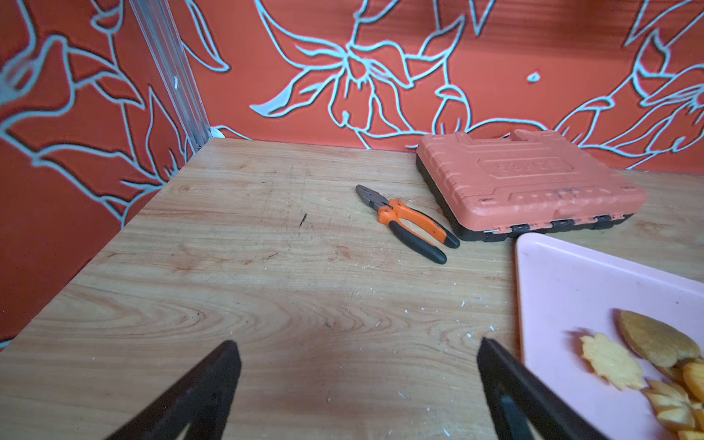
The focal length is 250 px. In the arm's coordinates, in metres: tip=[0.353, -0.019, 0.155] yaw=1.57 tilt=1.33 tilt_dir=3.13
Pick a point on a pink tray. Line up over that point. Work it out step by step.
Pink tray: pixel (575, 283)
Where the gripper would land: (348, 435)
Offset right in the image ≈ 0.264 m
Offset up in the image ≈ 0.129 m
Image right, in the arm's axes = (cos(yaw), sin(yaw)) = (cos(1.57), sin(1.57)) = (0.001, 1.000)
Image up, in the arm's axes = (-sin(yaw), cos(yaw)) = (-1.000, 0.001)
Move = offset right * image right + offset up * image up = 0.264 * (0.001, 1.000) + 0.129 * (-1.000, 0.001) = (-0.129, 0.264) m
New position = tip + move = (0.353, -0.019) + (-0.129, 0.264) = (0.224, 0.245) m
Distance to move = sqrt((-0.129)^2 + 0.264^2) = 0.294 m
Lined up before the move (within 0.02 m)? 0.294 >= 0.02, so no
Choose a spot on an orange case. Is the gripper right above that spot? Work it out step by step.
Orange case: pixel (519, 184)
Where the gripper would land: (348, 435)
Offset right in the image ≈ 0.221 m
Offset up in the image ≈ 0.232 m
Image right, in the arm's axes = (cos(yaw), sin(yaw)) = (cos(1.57), sin(1.57)) = (0.001, 1.000)
Image up, in the arm's axes = (-sin(yaw), cos(yaw)) = (-1.000, 0.001)
Move = offset right * image right + offset up * image up = 0.221 * (0.001, 1.000) + 0.232 * (-1.000, 0.001) = (-0.232, 0.221) m
New position = tip + move = (0.353, -0.019) + (-0.232, 0.221) = (0.121, 0.202) m
Distance to move = sqrt((-0.232)^2 + 0.221^2) = 0.320 m
Lined up (within 0.02 m)? 0.320 >= 0.02, so no
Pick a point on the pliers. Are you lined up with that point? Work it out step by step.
Pliers: pixel (392, 209)
Where the gripper would land: (348, 435)
Offset right in the image ≈ 0.056 m
Offset up in the image ≈ 0.223 m
Image right, in the arm's axes = (cos(yaw), sin(yaw)) = (cos(1.57), sin(1.57)) = (0.001, 1.000)
Image up, in the arm's axes = (-sin(yaw), cos(yaw)) = (-1.000, 0.001)
Move = offset right * image right + offset up * image up = 0.056 * (0.001, 1.000) + 0.223 * (-1.000, 0.001) = (-0.223, 0.056) m
New position = tip + move = (0.353, -0.019) + (-0.223, 0.056) = (0.130, 0.037) m
Distance to move = sqrt((-0.223)^2 + 0.056^2) = 0.230 m
Lined up (within 0.02 m)? 0.230 >= 0.02, so no
